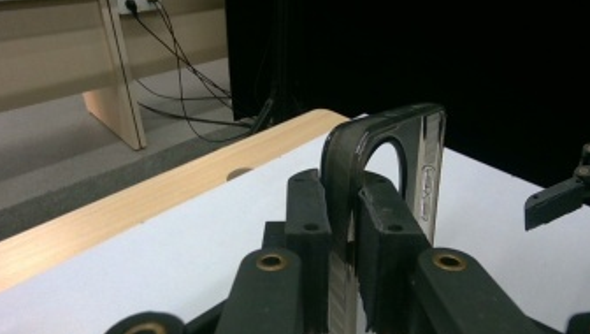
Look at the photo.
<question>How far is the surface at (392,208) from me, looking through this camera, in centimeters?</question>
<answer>8.6 cm</answer>
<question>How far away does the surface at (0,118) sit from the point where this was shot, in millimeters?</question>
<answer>2015 mm</answer>
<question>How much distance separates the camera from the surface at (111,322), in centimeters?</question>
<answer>31.2 cm</answer>
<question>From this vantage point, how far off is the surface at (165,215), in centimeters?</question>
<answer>42.4 cm</answer>
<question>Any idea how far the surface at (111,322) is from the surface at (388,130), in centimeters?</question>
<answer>29.9 cm</answer>
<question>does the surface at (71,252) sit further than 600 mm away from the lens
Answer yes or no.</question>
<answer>no</answer>
